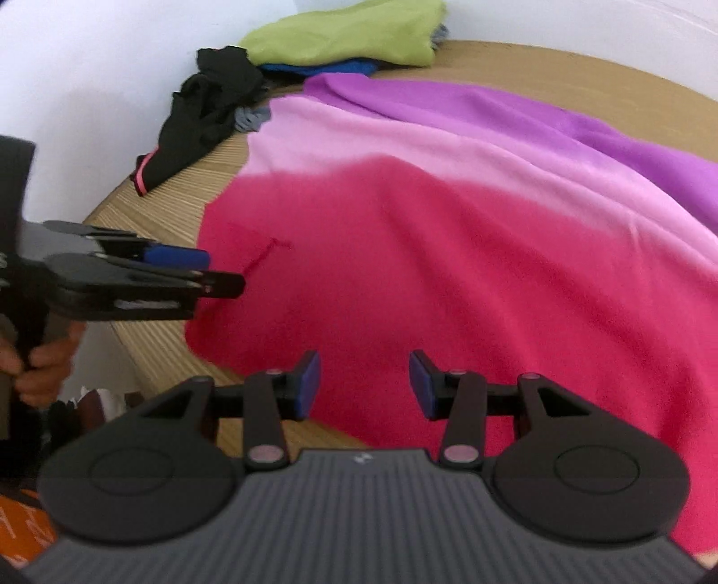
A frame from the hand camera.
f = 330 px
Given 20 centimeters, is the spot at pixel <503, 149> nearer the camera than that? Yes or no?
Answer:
No.
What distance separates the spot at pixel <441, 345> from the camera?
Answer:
18.4 centimeters.
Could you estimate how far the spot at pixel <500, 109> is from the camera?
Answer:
28.1 centimeters.
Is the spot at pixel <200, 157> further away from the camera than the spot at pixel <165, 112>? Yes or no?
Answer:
No.
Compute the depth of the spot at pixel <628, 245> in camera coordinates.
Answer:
16.2 centimeters.
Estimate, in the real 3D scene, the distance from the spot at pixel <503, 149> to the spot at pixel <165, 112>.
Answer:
70.2 centimeters.
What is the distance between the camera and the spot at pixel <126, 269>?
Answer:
14.3 centimeters.
